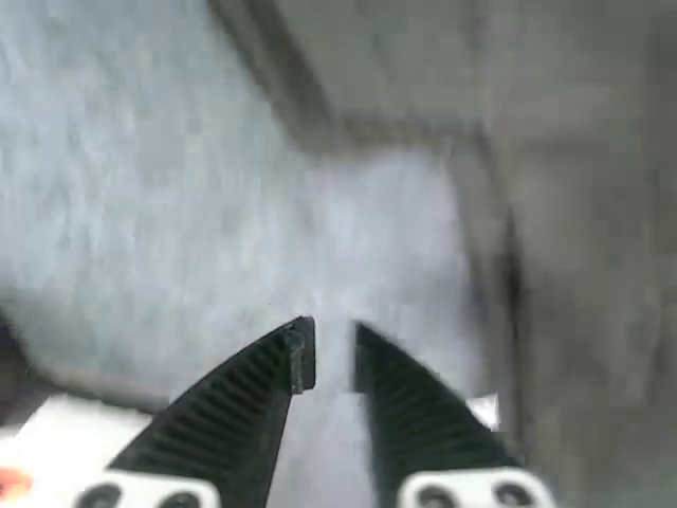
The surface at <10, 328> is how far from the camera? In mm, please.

The surface at <10, 328> has a depth from the camera of 195 millimeters.

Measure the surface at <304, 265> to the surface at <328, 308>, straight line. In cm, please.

Going straight from the surface at <304, 265> to the surface at <328, 308> covers 2.1 centimeters.

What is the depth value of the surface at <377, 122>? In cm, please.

The range from the camera to the surface at <377, 122> is 15.0 centimeters.

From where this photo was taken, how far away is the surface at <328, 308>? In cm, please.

The estimated depth of the surface at <328, 308> from the camera is 18.4 centimeters.

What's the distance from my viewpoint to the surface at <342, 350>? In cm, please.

The depth of the surface at <342, 350> is 19.3 centimeters.

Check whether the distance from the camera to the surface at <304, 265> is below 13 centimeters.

no

